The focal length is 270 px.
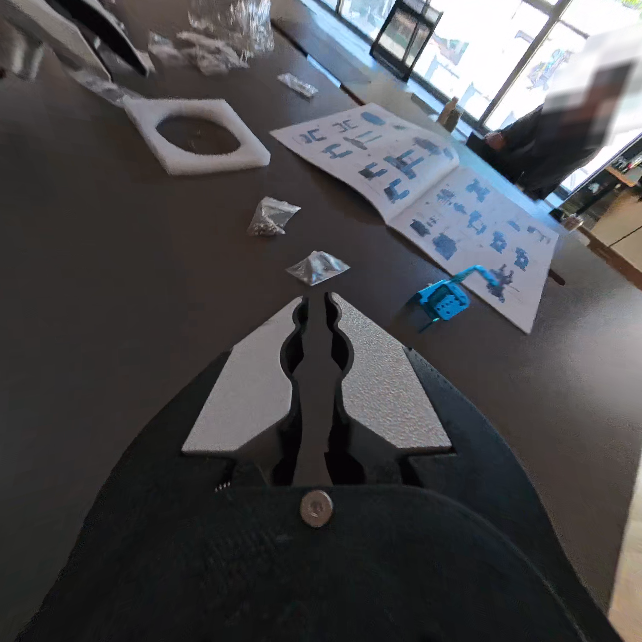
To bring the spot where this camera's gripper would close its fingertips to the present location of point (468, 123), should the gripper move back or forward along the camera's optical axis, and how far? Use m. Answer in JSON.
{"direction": "forward", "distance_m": 2.794}

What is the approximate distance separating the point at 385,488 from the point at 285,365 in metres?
0.049

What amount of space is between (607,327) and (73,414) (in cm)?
57.2

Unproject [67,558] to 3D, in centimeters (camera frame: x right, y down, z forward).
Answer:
(-12.1, 11.3, 12.8)

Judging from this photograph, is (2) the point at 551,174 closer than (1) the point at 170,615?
No

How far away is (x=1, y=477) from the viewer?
5.31 inches

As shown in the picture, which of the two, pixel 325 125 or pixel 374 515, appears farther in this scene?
pixel 325 125

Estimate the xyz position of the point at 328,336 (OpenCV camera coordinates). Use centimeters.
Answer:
(0.7, 1.4, 23.1)

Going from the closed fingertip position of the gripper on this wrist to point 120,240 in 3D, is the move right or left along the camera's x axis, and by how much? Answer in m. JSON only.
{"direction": "left", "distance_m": 0.162}

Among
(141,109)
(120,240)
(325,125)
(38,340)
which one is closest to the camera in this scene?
(38,340)

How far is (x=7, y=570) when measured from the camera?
0.121 meters

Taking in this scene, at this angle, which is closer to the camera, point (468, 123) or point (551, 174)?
point (551, 174)

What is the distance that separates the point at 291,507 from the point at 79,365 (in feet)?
0.614

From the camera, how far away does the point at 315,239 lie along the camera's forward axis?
0.287m

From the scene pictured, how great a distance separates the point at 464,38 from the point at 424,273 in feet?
12.801

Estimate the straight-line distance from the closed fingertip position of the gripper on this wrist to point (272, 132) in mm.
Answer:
329

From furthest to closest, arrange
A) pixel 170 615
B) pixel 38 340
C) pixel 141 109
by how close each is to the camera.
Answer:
pixel 141 109, pixel 38 340, pixel 170 615

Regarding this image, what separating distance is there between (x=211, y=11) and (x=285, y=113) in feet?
1.107

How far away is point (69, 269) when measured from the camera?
0.196 metres

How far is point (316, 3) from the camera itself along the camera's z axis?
356.3 cm

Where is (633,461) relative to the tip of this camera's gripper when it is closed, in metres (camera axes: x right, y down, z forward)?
(0.302, 0.148, 0.106)

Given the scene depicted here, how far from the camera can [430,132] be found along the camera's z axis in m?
0.491

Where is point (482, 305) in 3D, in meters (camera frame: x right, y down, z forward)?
(0.187, -0.018, 0.312)

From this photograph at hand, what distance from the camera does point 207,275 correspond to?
227 mm

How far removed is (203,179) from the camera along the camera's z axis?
0.282m

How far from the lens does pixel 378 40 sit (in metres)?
2.223

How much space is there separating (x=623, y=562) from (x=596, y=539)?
2.4cm
